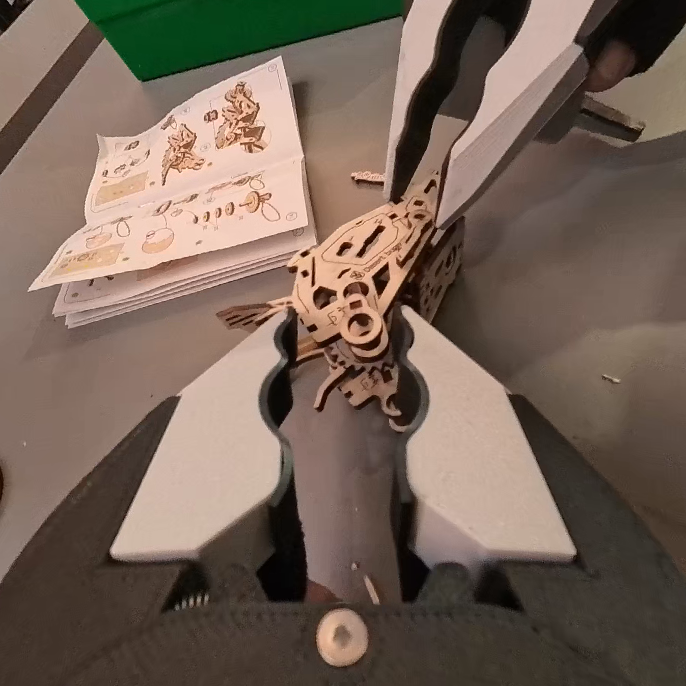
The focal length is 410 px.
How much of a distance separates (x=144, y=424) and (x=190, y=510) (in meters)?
0.03

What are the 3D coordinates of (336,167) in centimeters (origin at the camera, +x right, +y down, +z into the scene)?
(-0.4, -11.2, 26.7)

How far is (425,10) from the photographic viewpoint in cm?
15.2

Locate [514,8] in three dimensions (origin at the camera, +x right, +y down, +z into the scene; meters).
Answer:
(0.066, -0.127, 0.160)

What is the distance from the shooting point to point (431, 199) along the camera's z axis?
170mm

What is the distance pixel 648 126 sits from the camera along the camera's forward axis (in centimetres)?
22.3

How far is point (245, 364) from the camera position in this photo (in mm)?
103

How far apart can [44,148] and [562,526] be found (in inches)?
18.44

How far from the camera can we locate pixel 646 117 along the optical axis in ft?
0.74

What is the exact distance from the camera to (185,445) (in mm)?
80

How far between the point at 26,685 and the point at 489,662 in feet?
0.18

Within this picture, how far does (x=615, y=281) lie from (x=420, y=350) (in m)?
0.13

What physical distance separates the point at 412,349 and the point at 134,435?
0.224ft

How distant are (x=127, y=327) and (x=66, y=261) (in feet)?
0.18

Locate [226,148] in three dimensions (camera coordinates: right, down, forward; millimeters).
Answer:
(-80, -134, 288)

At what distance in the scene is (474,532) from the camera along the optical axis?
0.06 metres

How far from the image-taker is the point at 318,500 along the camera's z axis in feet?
0.56

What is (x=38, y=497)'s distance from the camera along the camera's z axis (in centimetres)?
20.4
